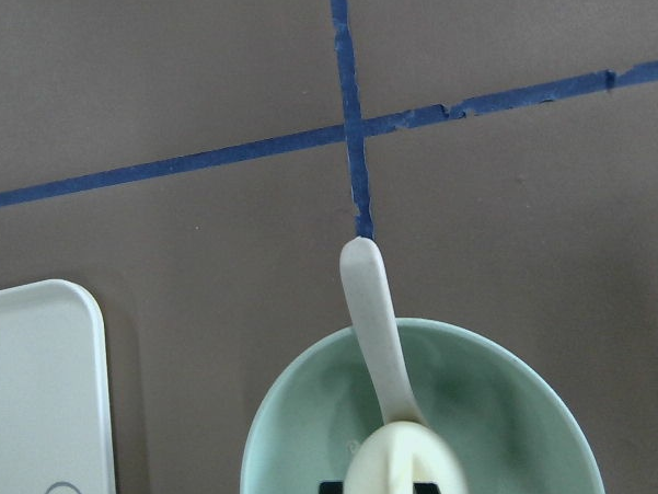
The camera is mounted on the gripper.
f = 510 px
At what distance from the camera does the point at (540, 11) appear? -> Its depth is about 25.5 cm.
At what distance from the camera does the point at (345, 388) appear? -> Its depth is about 23.4 cm.
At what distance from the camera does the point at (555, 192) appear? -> Its depth is about 24.3 cm.
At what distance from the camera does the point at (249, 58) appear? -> Its depth is about 30.1 cm.
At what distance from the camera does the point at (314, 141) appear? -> Its depth is about 28.3 cm.
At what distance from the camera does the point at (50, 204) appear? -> Its depth is about 33.1 cm.
